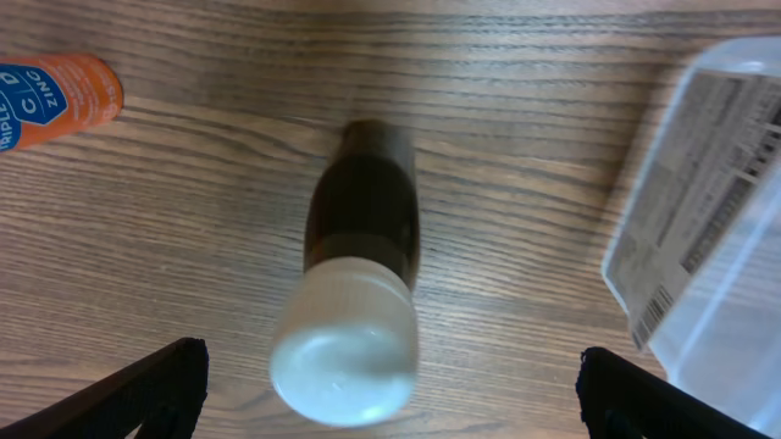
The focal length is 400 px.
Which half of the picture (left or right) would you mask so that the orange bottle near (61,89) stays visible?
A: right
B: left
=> A
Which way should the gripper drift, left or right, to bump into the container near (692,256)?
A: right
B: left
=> A
